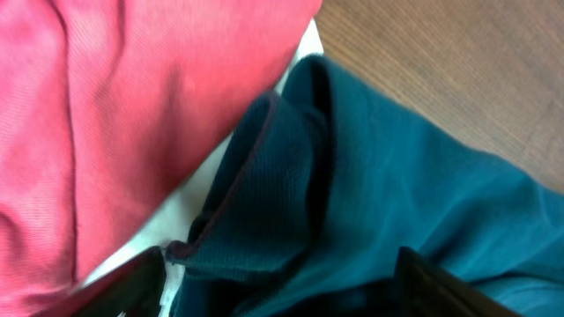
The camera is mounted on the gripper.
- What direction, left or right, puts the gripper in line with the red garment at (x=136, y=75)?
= left
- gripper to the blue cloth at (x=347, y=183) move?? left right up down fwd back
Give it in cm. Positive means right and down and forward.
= (2.0, -2.9, 0.1)
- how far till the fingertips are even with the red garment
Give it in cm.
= 1.4
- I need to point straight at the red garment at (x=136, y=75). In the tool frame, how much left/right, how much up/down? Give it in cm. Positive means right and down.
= (-4.1, -5.8)
